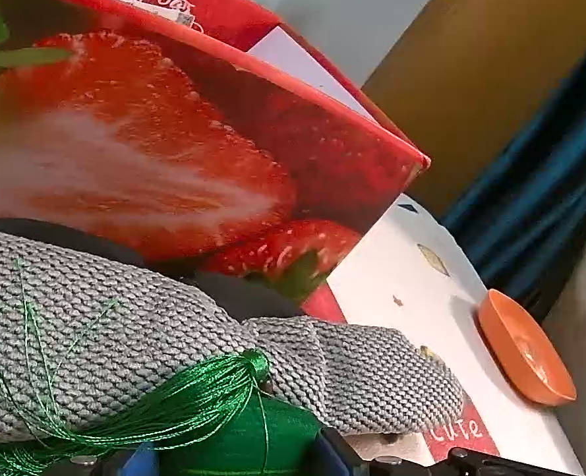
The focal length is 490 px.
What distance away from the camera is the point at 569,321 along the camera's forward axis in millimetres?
561

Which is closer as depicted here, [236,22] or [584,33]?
[236,22]

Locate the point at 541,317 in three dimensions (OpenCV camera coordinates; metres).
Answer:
(0.397, 0.110, 0.709)

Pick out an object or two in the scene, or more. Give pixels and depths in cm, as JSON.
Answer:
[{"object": "grey cloth", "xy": [35, 340], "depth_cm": 12.6}]

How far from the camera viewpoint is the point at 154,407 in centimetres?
12.7

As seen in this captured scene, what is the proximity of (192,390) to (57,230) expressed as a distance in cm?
10.8

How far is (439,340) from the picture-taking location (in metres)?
0.41

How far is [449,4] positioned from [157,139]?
0.68 metres

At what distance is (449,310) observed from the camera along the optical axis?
46.9 centimetres

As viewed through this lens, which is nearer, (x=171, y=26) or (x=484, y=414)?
(x=171, y=26)

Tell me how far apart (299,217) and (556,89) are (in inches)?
33.66

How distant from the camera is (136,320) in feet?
0.49

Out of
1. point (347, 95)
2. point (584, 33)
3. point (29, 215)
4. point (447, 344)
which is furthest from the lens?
point (584, 33)

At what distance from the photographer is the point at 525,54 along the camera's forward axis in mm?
779

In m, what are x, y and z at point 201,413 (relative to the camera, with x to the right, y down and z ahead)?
(-0.024, 0.046, 0.124)

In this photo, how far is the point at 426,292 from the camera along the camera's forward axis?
1.529 feet

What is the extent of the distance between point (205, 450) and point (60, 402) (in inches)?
1.74

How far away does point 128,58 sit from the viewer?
160 mm
